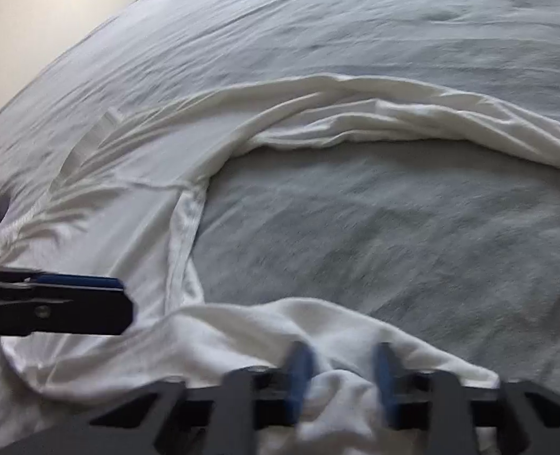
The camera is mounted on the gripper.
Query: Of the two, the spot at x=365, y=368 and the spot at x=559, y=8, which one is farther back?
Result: spot at x=559, y=8
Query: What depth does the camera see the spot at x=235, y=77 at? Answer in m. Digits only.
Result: 0.416
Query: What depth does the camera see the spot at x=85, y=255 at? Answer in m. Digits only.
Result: 0.293
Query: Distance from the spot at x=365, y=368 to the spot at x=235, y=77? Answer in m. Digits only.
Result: 0.363
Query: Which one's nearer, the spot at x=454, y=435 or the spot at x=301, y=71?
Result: spot at x=454, y=435
